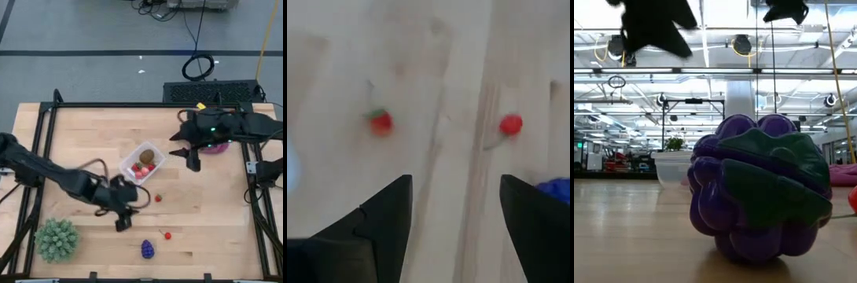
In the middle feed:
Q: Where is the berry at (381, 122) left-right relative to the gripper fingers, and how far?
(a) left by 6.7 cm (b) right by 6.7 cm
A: a
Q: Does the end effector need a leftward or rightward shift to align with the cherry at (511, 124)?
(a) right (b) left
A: a
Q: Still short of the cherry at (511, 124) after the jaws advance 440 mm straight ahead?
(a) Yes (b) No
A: b
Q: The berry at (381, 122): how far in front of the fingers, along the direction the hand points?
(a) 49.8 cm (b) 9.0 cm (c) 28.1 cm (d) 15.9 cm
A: d
